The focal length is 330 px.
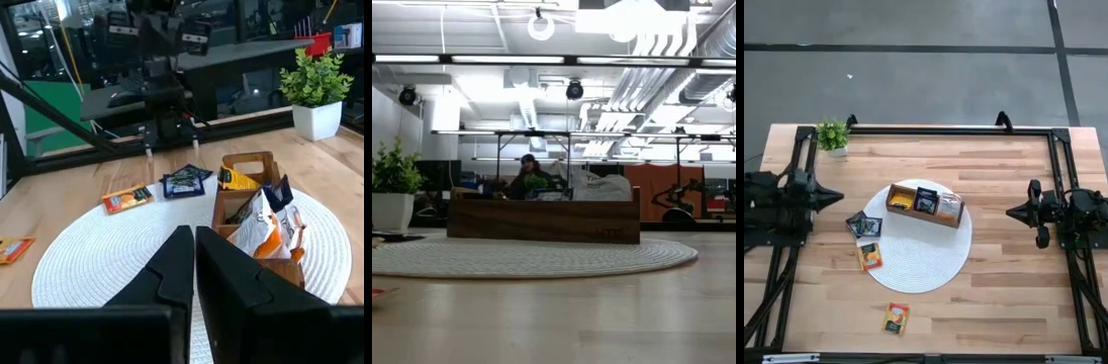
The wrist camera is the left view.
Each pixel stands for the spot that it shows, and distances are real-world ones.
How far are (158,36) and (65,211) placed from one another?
33.1cm

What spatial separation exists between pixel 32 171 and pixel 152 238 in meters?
0.459

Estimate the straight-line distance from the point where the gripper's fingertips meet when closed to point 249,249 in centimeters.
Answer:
18.5

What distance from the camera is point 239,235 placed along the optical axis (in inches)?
11.81

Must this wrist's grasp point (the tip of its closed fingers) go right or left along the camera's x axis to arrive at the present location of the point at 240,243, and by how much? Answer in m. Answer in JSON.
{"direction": "right", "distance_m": 0.046}

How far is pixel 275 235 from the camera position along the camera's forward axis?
10.94 inches

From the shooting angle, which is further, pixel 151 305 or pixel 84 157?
pixel 84 157

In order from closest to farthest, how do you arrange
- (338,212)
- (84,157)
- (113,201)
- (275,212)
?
(275,212), (338,212), (113,201), (84,157)

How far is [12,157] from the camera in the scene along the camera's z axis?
28.52 inches

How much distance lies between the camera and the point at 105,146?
763 mm

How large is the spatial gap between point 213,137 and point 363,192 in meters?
0.378

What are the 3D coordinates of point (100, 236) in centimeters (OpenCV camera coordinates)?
(-11.4, 7.5, 45.2)

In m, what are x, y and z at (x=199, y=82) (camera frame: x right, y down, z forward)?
(0.054, -0.308, 1.022)

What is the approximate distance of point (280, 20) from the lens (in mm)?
2698

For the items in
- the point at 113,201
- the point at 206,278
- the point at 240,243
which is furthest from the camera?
the point at 113,201

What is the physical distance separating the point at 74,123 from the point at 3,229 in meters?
0.308

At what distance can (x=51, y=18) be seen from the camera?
11.238ft

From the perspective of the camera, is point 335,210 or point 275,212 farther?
point 335,210

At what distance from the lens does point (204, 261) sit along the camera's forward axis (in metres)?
0.089

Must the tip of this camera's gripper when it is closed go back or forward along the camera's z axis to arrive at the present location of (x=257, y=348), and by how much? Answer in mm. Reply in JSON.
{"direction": "back", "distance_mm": 53}

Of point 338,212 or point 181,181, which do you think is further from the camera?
point 181,181

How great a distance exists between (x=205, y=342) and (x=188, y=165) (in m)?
0.384

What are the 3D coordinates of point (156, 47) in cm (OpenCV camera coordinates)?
(-4.4, -22.5, 55.0)

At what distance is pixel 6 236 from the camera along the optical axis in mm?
500

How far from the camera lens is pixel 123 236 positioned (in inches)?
17.46

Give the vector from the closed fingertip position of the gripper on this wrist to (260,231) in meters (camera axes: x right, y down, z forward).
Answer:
(0.060, 0.022, 0.171)
